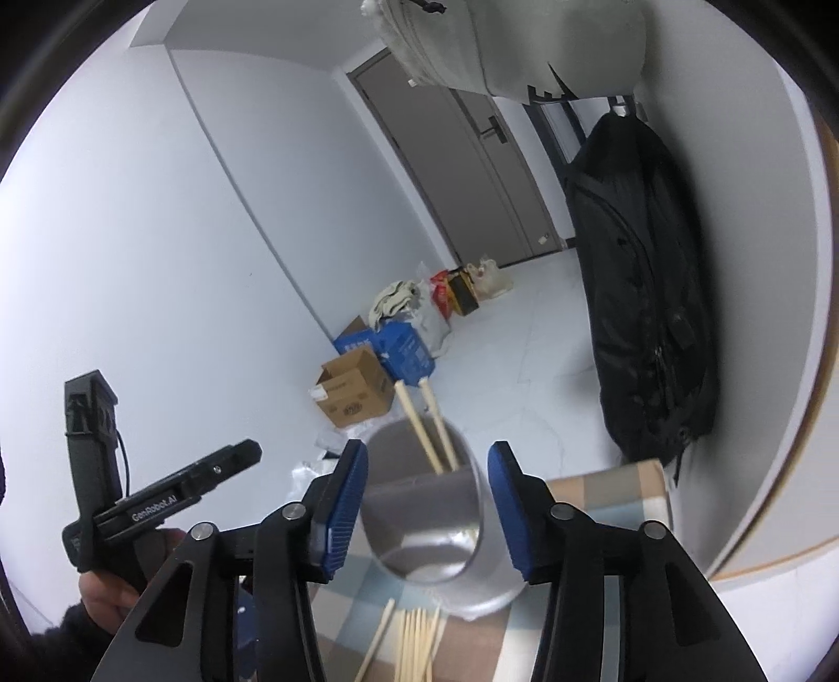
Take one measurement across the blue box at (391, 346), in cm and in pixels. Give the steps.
True span ≈ 46.9 cm
Edge pixels: (348, 326), (434, 367)
Apparent span = sqrt((434 - 348)^2 + (367 - 326)^2) = 95 px
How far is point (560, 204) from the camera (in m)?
1.951
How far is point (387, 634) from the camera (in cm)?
25.2
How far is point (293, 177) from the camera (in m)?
1.364
